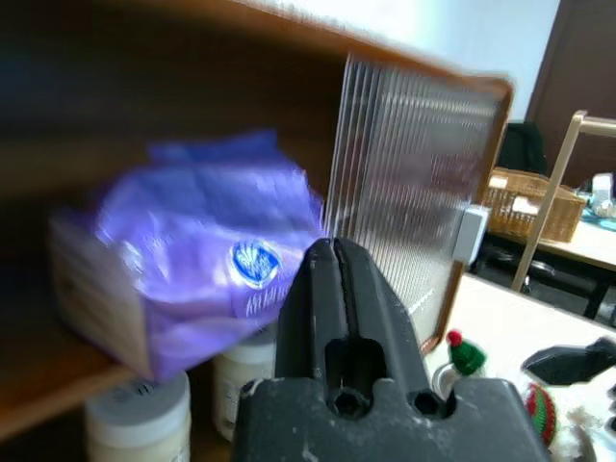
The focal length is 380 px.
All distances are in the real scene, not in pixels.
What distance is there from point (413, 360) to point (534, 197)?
3.708 ft

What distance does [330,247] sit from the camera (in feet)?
0.31

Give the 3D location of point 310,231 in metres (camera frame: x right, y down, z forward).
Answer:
(0.001, -0.001, 0.199)

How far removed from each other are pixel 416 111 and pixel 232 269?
164 millimetres

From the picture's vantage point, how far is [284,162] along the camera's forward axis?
0.614 ft

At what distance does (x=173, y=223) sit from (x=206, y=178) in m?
0.02

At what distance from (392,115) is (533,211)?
38.19 inches

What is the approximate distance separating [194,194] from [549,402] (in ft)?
1.01

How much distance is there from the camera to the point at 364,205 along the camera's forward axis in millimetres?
245

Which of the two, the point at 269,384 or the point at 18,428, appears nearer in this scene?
the point at 269,384

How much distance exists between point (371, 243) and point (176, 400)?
162mm

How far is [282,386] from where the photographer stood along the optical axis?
60 mm

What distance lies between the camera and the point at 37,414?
140 millimetres

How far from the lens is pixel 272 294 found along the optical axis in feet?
0.58

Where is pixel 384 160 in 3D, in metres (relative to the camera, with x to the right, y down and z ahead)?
(0.048, -0.046, 0.240)

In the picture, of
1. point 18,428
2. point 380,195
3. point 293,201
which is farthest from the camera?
point 380,195

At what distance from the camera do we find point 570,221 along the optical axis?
1.01 meters

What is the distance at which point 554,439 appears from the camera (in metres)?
0.29

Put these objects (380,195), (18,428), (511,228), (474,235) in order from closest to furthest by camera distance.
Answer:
1. (18,428)
2. (380,195)
3. (474,235)
4. (511,228)

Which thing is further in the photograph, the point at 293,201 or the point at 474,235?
the point at 474,235

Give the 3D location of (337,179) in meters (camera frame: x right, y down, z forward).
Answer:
(0.017, -0.030, 0.215)

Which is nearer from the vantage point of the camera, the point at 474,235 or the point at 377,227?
the point at 377,227

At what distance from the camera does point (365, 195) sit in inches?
9.51
